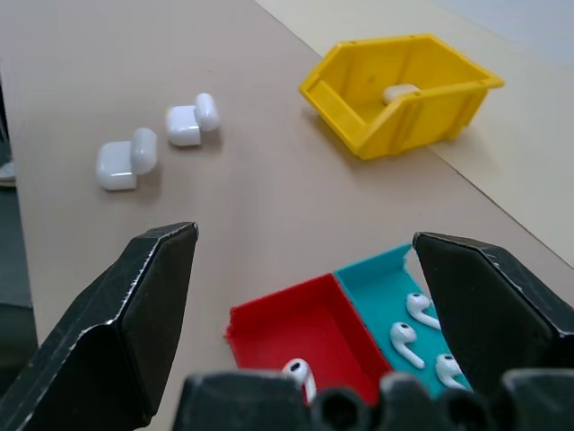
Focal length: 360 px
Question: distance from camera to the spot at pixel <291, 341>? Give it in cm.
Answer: around 22.7 cm

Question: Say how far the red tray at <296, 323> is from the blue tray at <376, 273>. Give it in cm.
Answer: around 7.2 cm

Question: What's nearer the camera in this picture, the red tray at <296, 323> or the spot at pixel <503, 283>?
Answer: the spot at pixel <503, 283>

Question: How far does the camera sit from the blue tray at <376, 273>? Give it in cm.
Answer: around 26.2 cm

